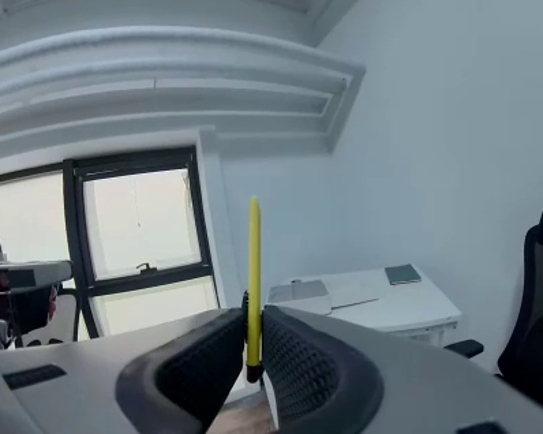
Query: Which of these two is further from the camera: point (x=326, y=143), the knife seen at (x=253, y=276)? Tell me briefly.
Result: Point (x=326, y=143), it's more distant.
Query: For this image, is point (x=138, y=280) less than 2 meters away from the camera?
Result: Yes.
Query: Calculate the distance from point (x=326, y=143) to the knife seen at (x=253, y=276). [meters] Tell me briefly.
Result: It's about 1.68 meters.
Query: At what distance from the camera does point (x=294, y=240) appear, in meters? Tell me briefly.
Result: Roughly 1.40 meters.
